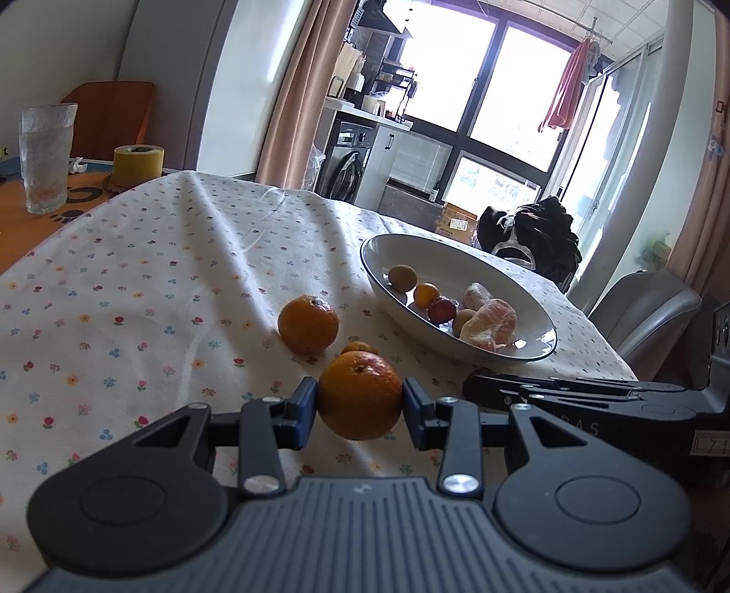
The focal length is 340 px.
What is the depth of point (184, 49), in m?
0.685
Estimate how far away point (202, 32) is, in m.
0.652
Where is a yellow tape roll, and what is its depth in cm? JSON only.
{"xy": [138, 163], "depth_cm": 36.3}
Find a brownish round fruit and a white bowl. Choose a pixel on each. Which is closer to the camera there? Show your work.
Brownish round fruit: at (358, 390), depth ~ 12.8 cm
White bowl: at (439, 264), depth ~ 38.0 cm
Depths: 12.8 < 38.0
Closer: brownish round fruit
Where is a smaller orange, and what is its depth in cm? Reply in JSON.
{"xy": [427, 293], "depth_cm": 30.5}
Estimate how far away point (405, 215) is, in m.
2.837
